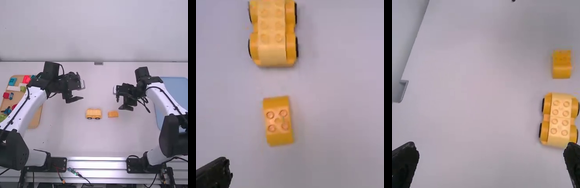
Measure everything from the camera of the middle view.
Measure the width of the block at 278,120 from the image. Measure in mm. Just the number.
32
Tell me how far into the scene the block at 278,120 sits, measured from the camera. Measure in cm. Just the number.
21.0
